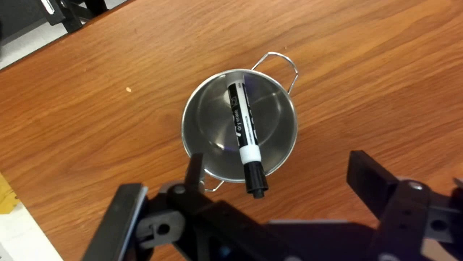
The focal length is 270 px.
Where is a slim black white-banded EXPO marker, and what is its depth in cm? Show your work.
Pixel: (250, 151)
Opposite edges: (232, 72), (259, 197)
Span in pixels = √((259 - 232)² + (197 - 72)²) = 128 px
Actual span ≈ 11.3 cm
Distance from the camera = focal length × actual span / span in pixels = 270 × 11.3 / 128 = 23.8 cm
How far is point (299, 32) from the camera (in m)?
0.268
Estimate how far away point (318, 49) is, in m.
0.273
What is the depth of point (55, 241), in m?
0.346
